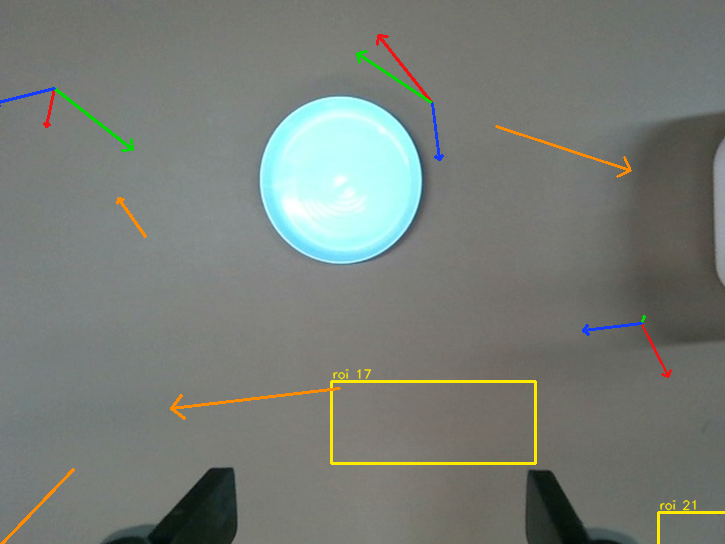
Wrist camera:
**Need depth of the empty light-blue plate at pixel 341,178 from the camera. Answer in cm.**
57.2 centimetres

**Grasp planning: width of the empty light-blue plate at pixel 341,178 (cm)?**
18.7 centimetres

